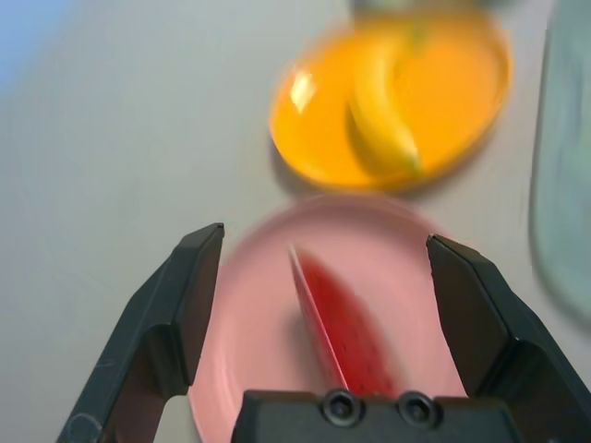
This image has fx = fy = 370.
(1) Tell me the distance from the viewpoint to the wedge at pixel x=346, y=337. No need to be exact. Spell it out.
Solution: twenty-two centimetres
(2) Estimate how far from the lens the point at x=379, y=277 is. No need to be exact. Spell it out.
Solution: twenty-six centimetres
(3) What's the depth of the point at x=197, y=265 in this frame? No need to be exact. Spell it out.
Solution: ten centimetres
